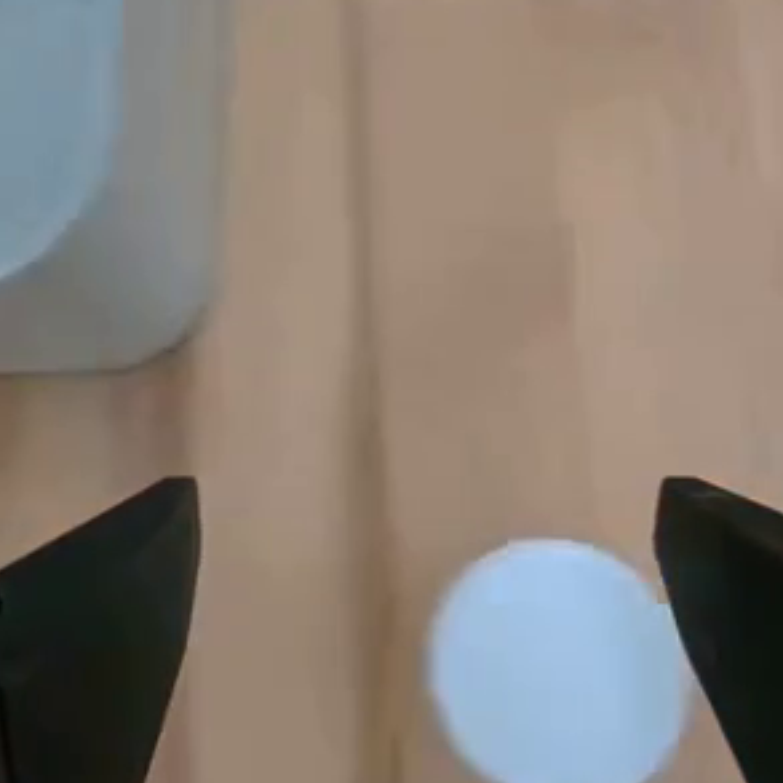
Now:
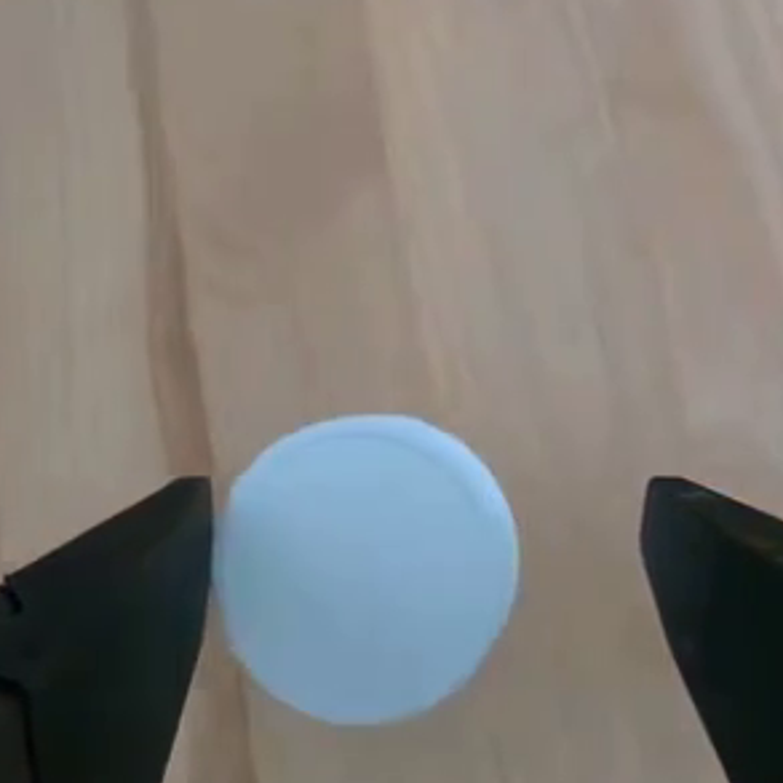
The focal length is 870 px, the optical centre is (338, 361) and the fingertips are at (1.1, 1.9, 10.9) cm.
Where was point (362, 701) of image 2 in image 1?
[558, 778]
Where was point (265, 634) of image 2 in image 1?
[479, 726]
